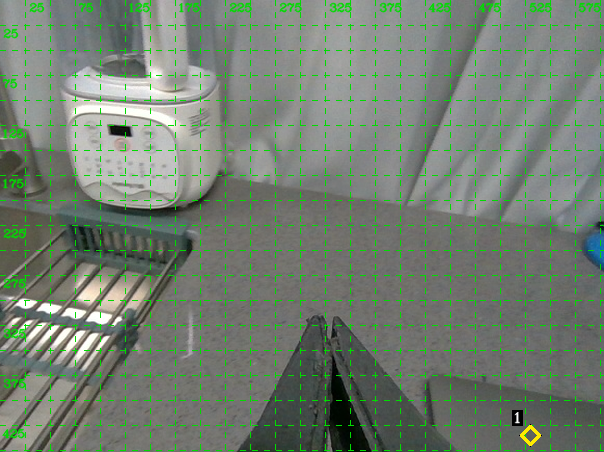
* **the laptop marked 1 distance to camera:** 360 mm
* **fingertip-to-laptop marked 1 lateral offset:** 208 mm to the right
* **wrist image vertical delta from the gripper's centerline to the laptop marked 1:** 251 mm down
